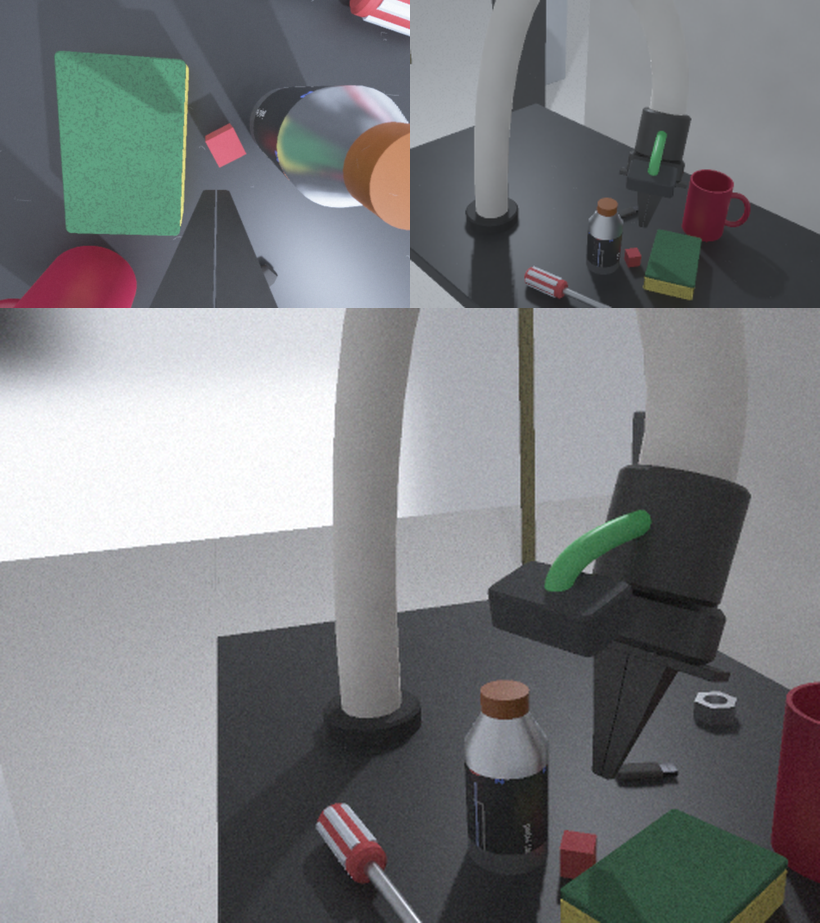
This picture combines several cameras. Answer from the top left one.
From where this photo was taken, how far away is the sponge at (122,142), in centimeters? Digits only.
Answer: 14.9
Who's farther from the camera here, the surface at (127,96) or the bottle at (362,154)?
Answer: surface at (127,96)
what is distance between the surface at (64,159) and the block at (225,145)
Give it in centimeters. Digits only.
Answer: 10.0
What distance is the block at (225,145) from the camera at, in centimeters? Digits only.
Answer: 16.0
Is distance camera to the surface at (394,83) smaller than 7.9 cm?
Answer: nope
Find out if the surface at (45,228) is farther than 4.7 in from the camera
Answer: yep
